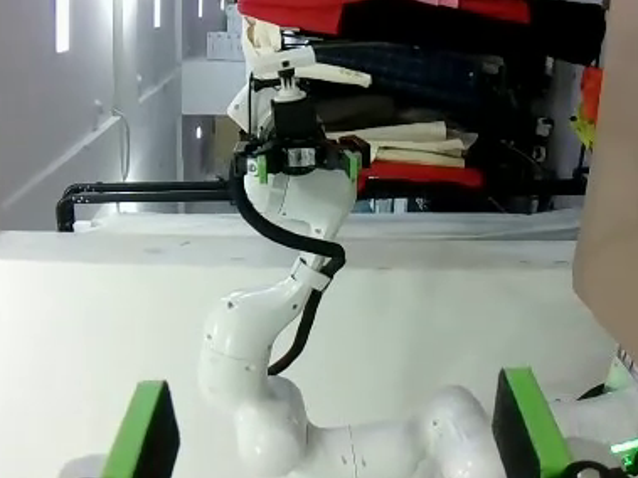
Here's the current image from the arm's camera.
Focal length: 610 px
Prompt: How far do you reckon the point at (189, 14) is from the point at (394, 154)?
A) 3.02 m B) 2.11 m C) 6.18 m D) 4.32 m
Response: D)

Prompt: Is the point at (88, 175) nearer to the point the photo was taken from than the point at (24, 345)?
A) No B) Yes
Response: A)

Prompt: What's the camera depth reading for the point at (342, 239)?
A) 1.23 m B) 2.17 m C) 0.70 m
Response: B)

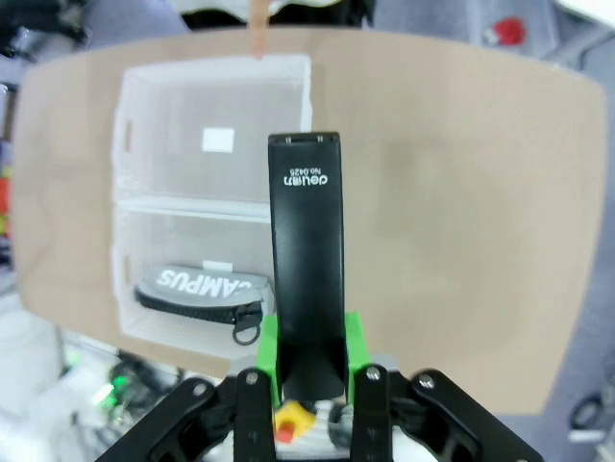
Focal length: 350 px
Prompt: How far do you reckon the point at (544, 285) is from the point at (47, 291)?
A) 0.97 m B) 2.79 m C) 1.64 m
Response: A)

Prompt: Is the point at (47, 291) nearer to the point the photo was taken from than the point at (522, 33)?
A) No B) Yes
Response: B)

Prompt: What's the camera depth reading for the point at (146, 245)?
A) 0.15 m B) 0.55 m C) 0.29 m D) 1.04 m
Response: B)

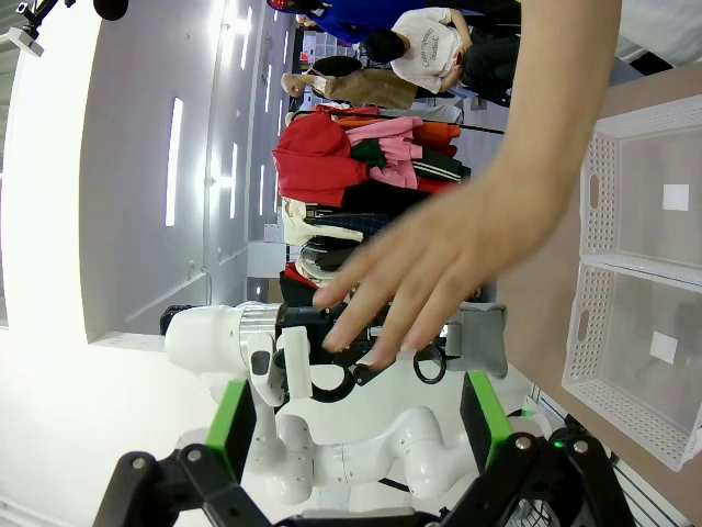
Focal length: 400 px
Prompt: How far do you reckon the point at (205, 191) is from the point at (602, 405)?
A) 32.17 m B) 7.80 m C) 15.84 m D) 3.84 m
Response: D)

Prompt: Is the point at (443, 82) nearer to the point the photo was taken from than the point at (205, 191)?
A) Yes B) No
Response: A)

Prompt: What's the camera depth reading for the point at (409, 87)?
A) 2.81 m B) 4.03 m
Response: A)

